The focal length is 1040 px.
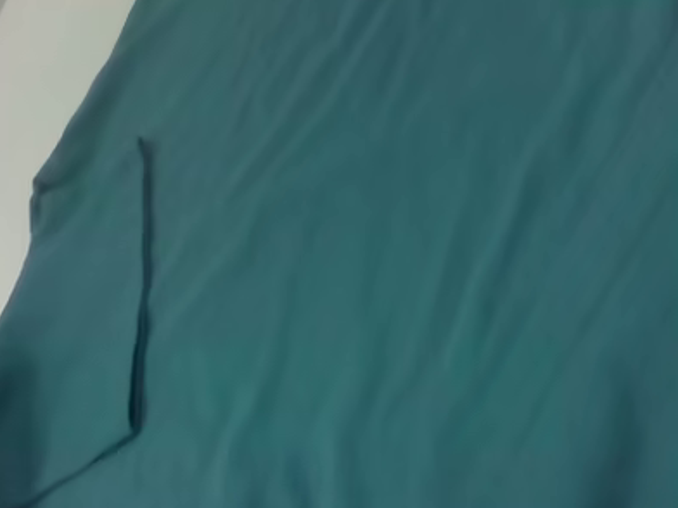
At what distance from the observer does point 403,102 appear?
0.400 m

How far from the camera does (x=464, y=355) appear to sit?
0.309m

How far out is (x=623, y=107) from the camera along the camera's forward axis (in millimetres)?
313

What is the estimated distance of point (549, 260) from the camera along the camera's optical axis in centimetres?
30.4

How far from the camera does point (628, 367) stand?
10.39 inches

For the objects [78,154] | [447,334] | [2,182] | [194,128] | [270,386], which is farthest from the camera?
[2,182]

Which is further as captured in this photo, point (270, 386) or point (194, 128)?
point (194, 128)

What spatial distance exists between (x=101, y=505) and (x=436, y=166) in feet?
0.620

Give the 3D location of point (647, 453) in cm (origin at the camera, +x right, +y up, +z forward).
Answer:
(7.4, -4.8, 24.8)

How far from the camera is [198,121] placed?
0.522 meters

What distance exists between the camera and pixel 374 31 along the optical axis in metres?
0.441

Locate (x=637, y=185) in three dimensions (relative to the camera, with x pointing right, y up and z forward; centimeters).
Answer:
(8.3, 1.9, 29.3)

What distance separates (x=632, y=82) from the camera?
316 millimetres

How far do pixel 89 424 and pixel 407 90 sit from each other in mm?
196

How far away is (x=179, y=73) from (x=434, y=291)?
0.926 ft

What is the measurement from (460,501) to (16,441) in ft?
0.897

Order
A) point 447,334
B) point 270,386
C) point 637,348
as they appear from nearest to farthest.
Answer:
point 637,348
point 447,334
point 270,386

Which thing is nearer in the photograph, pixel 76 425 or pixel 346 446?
pixel 346 446

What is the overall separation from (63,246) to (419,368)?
0.294m

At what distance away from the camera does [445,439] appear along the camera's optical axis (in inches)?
11.74

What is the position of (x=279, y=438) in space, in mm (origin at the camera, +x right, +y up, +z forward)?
(-20, -63, 354)

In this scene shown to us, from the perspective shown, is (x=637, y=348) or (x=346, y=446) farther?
(x=346, y=446)

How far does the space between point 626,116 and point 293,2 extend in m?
0.241
